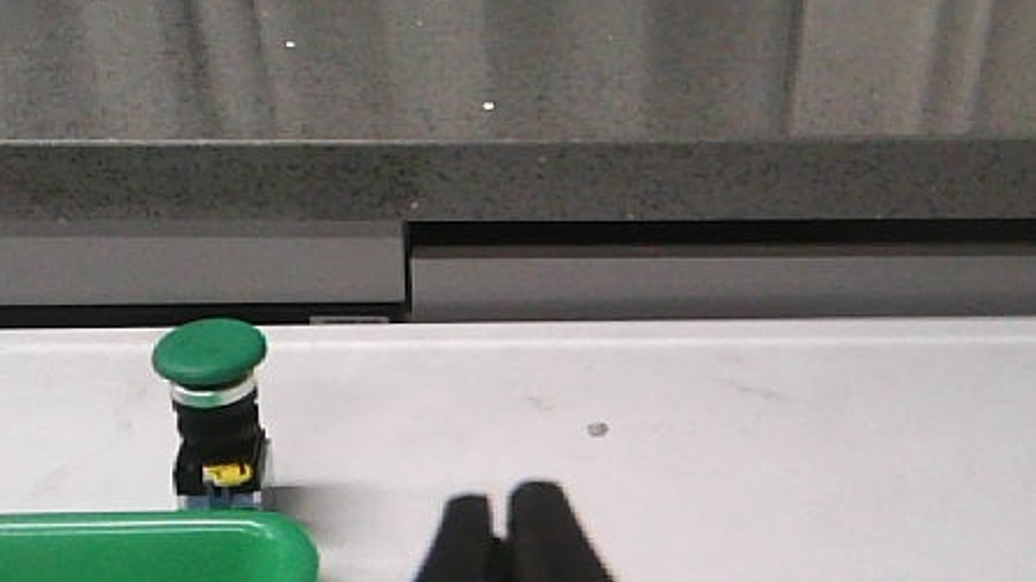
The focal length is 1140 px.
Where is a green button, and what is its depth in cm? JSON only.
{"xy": [208, 352], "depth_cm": 39.3}
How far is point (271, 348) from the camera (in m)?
0.548
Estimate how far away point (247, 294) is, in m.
0.570
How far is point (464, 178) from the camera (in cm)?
52.9
